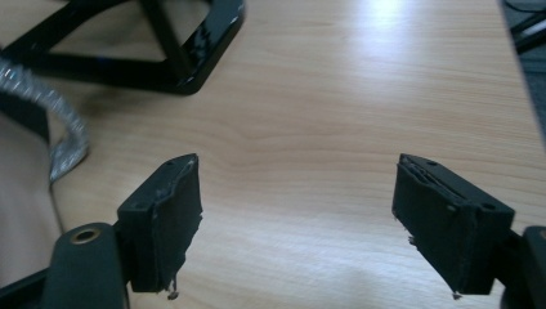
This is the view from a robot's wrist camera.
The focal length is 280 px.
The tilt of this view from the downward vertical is 36°.
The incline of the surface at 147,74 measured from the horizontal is 5°.
